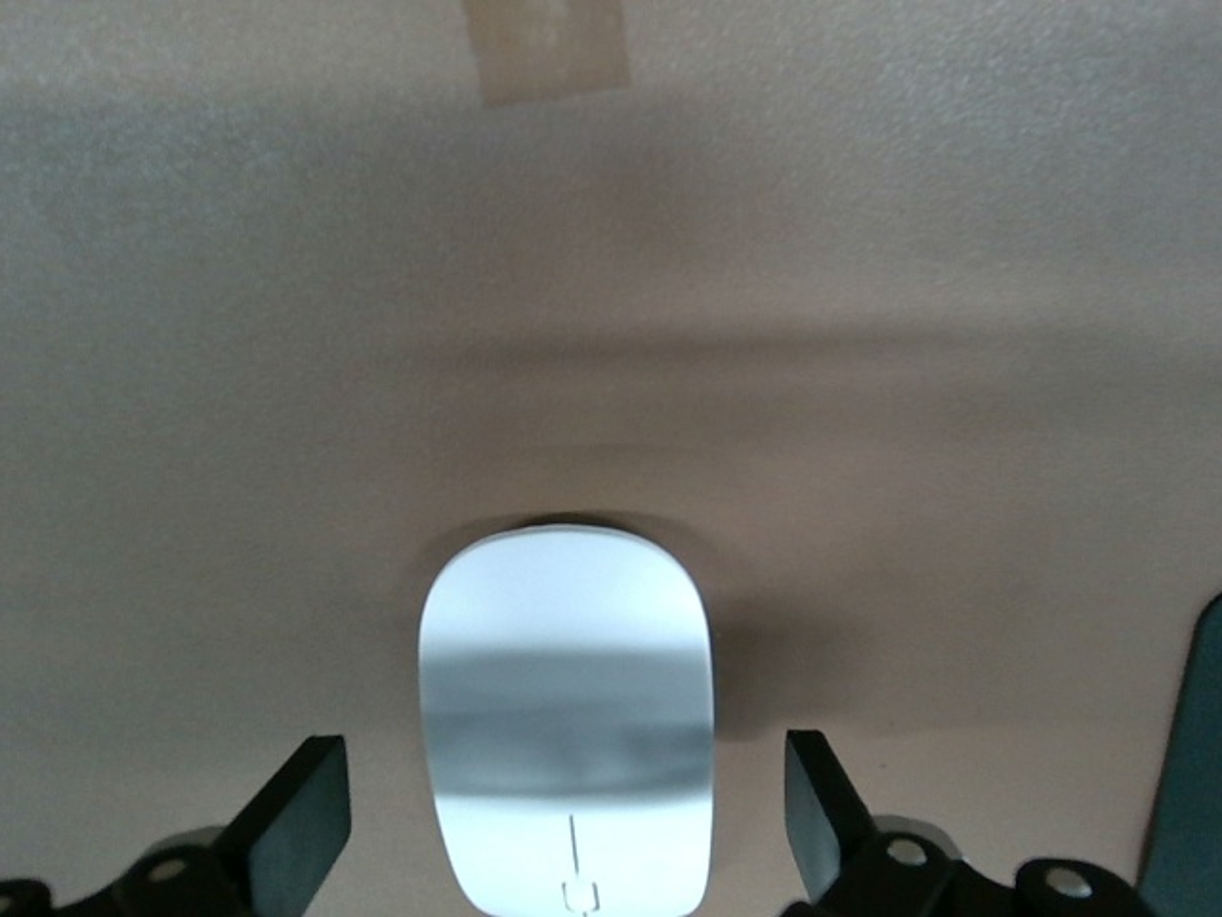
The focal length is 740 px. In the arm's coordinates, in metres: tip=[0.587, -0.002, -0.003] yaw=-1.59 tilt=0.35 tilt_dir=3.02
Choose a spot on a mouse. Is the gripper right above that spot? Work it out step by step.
Mouse: pixel (568, 717)
Going straight down, the gripper lands at: (570, 746)
Gap right in the picture: about 0.001 m
Gap up in the picture: about 0.016 m
Picture right, in the arm's axes = (cos(yaw), sin(yaw)) = (cos(-1.59), sin(-1.59)) = (-0.019, -1.000)
Picture up, in the arm's axes = (-sin(yaw), cos(yaw)) = (1.000, -0.019)
Move = gap right * picture right + gap up * picture up = 0.001 * (-0.019, -1.000) + 0.016 * (1.000, -0.019) = (0.016, -0.001) m
New position = tip + move = (0.587, -0.002) + (0.016, -0.001) = (0.603, -0.003) m
Length of the move = sqrt(0.016^2 + (-0.001)^2) = 0.016 m
Lined up (within 0.02 m)? 0.016 < 0.02, so yes
